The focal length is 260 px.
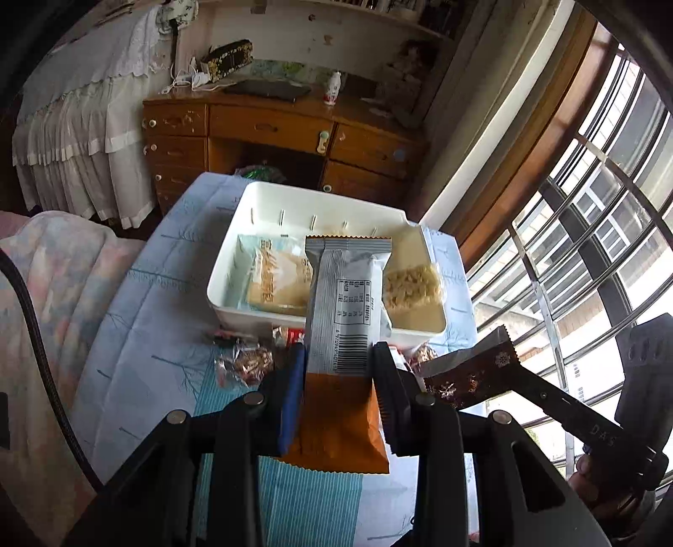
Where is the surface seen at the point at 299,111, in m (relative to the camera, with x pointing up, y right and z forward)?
(0.577, -0.116, 0.720)

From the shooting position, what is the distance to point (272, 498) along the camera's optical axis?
0.23 metres

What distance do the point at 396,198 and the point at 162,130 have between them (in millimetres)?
1018

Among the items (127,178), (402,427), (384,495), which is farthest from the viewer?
(127,178)

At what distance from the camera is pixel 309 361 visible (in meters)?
0.12

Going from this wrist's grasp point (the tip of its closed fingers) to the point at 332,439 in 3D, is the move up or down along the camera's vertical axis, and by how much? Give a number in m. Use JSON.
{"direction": "down", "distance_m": 0.038}

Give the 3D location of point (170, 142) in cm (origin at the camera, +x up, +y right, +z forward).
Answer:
(58.9, -67.5, 78.9)

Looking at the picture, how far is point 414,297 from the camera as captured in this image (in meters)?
0.35

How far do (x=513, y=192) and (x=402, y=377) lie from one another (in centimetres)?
75.5

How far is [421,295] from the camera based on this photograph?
1.126ft

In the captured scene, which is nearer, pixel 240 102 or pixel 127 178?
pixel 240 102

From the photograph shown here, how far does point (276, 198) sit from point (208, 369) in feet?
0.96

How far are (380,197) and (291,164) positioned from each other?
22.07 inches

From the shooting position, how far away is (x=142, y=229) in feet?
3.53

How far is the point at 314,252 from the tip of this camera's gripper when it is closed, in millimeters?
61

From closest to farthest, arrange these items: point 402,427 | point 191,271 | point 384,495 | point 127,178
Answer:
point 402,427 → point 384,495 → point 191,271 → point 127,178

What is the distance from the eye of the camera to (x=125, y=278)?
1.067 feet

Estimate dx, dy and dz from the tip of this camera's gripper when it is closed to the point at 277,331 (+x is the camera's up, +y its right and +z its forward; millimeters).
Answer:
(-19, -65, 162)

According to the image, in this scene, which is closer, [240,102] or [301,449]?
[301,449]

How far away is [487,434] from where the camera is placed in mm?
66

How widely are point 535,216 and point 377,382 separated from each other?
80.8cm

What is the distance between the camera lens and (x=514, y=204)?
616mm

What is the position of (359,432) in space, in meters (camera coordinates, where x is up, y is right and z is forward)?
(-0.069, 0.012, 0.107)

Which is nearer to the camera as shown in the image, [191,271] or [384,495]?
[384,495]

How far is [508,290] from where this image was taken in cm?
114.9

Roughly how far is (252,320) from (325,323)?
0.17 meters

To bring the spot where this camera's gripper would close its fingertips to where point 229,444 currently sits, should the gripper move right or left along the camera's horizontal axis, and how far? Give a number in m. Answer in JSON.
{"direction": "left", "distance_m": 0.032}
